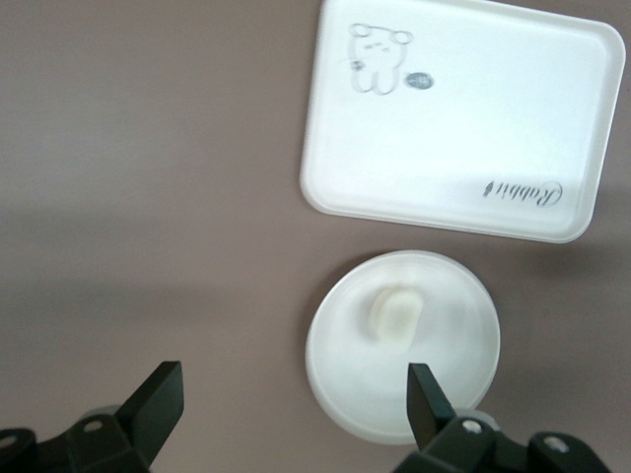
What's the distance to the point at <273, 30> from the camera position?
36 centimetres
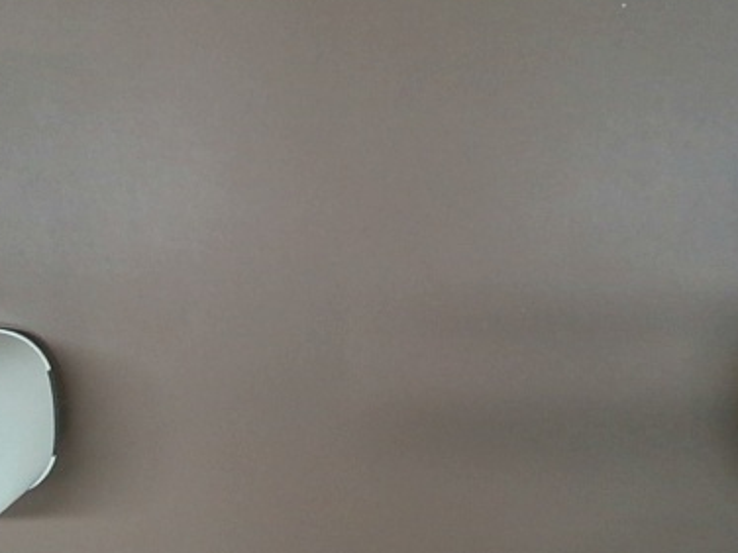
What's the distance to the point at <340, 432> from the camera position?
61 centimetres
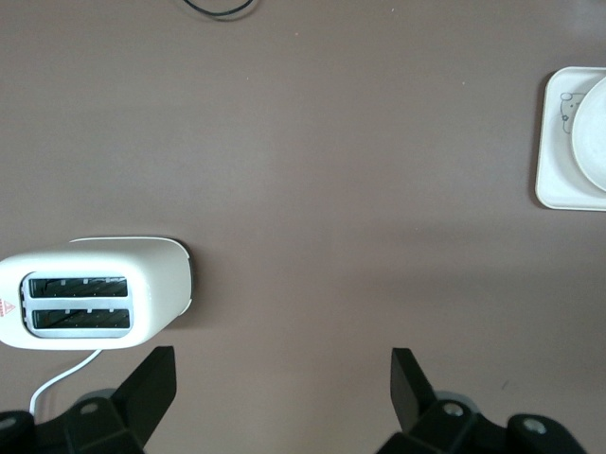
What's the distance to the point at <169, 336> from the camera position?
63 centimetres
